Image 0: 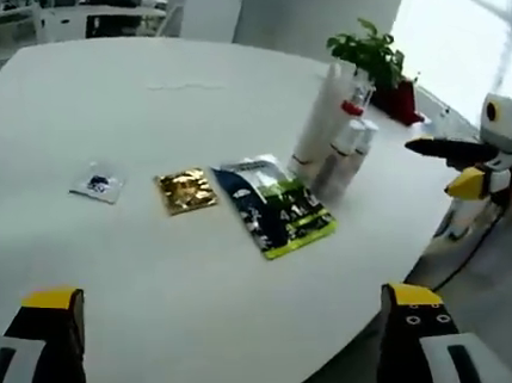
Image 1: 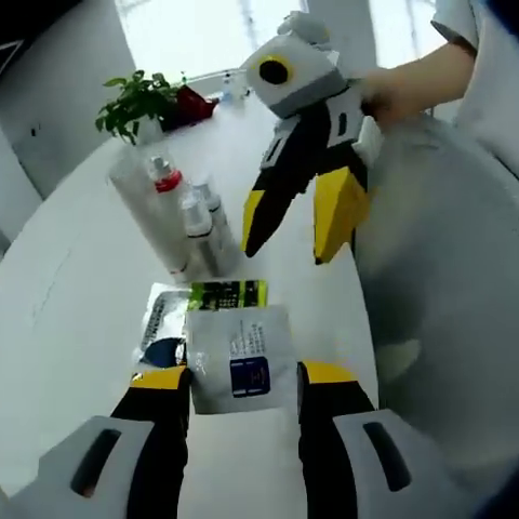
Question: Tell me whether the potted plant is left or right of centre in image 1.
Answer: left

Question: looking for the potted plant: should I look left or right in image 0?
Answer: right

